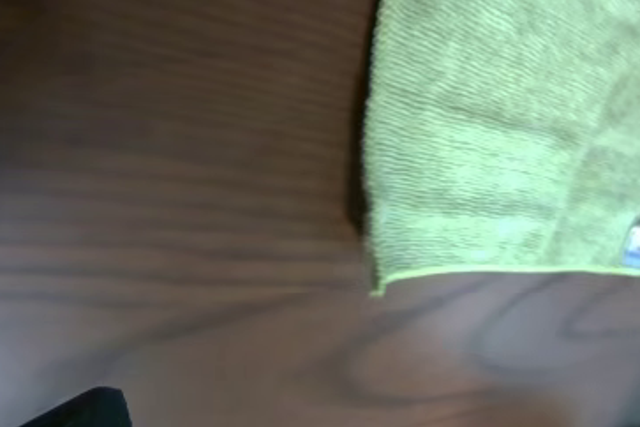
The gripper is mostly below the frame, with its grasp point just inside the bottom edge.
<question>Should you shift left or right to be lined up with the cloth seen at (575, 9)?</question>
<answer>right</answer>
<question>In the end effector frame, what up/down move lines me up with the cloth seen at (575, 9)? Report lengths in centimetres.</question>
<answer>up: 4.4</answer>
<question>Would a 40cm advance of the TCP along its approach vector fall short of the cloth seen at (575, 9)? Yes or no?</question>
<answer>No</answer>
